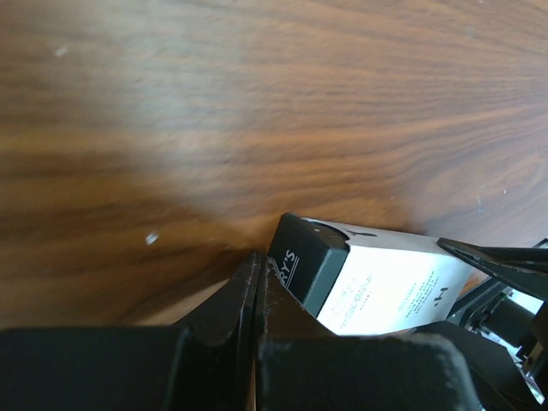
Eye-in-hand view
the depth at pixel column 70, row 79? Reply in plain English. Seen from the camera, pixel column 70, row 79 lies at a depth of 80 mm.
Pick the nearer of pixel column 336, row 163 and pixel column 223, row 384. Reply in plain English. Weighing pixel column 336, row 163 against pixel column 223, row 384 for camera distance, the nearer is pixel column 223, row 384.
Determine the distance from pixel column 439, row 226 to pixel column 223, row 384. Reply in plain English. The estimated distance from pixel column 223, row 384 to pixel column 439, row 226 is 264 mm.
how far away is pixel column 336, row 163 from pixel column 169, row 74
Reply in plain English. The distance of pixel column 169, row 74 from pixel column 336, row 163 is about 87 mm.
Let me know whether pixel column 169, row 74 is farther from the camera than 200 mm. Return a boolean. False
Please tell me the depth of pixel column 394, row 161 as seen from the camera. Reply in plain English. From where the picture was taken, pixel column 394, row 161 is about 185 mm away.
